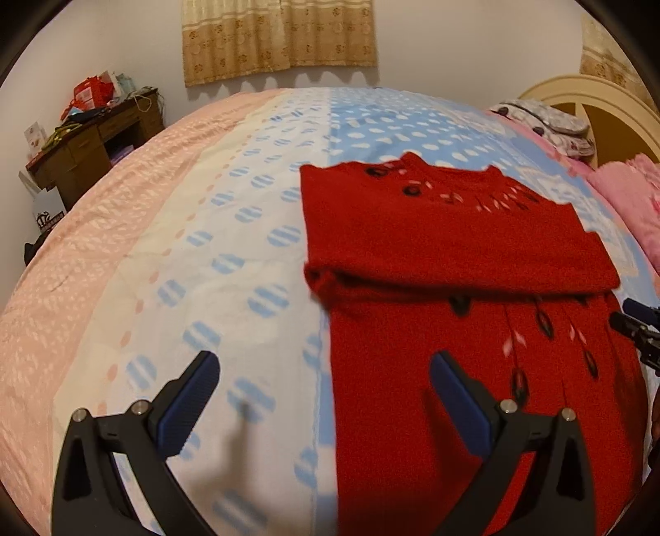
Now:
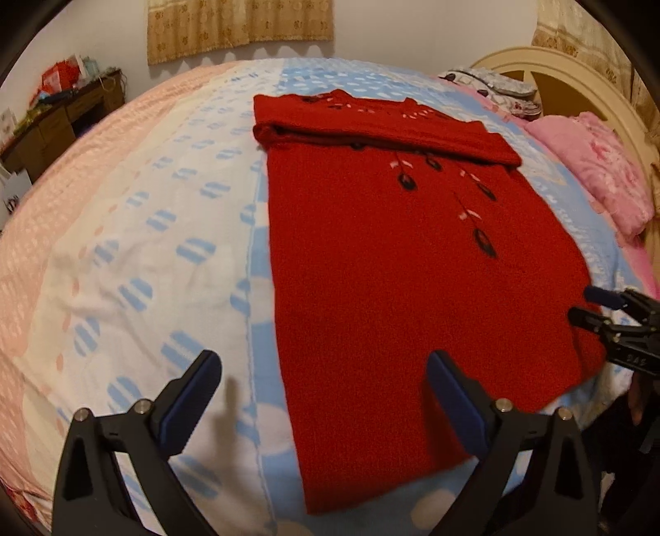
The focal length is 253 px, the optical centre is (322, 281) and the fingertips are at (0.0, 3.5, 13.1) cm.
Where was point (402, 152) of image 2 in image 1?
[512, 305]
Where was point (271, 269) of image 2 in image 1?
out of view
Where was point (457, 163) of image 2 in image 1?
[562, 308]
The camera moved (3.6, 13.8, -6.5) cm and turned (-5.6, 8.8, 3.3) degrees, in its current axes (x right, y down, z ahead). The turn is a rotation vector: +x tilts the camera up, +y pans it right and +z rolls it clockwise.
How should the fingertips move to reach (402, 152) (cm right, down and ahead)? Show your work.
Match in image 1: (512, 305)
Lens distortion: too large to triangulate
Depth ≈ 24.3 cm
Right of the camera ≈ 8.9 cm
Down from the camera ≈ -14.2 cm
Offset = (right, down, depth) - fingertips = (8.9, -14.2, 24.3) - (0.0, 3.5, 13.1) = (8.9, -17.7, 11.2) cm
Between the fingers? no
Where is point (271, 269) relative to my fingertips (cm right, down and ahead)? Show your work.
Match in image 1: out of view, so can't triangulate
Depth ≈ 14.8 cm
Right of the camera = (x - centre x) * depth / focal length = (271 - 322) * 14.8 / 253 = -3.0 cm
Down from the camera = (y - centre y) * depth / focal length = (269 - 281) * 14.8 / 253 = -0.7 cm
Offset = (right, down, depth) - fingertips = (-3.0, -0.7, 14.8) - (0.0, 3.5, 13.1) = (-3.0, -4.2, 1.7) cm
Between the fingers? no
